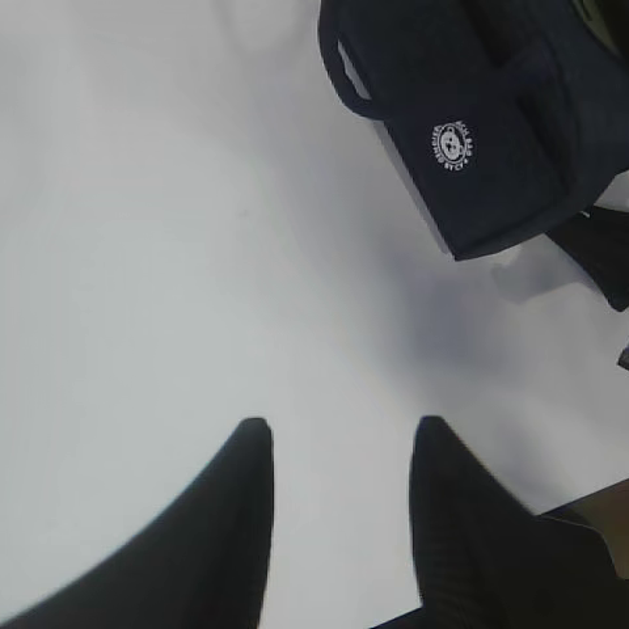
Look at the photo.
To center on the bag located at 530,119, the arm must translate right.
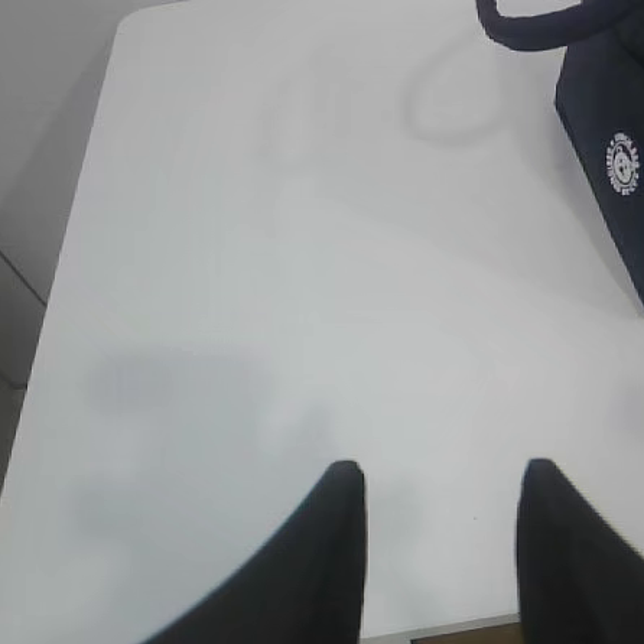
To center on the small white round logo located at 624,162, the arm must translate right.
